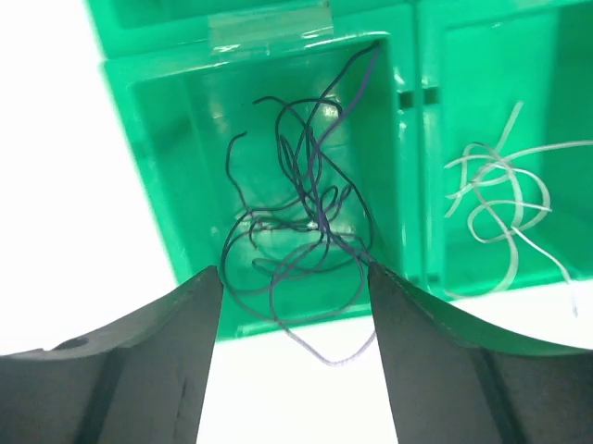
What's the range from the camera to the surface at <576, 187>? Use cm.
21.3
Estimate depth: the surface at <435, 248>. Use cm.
17.3
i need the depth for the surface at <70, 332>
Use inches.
10.8
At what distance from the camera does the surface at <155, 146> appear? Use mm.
150
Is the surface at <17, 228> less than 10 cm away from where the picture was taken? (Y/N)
N
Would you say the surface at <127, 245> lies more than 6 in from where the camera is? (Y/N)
Y
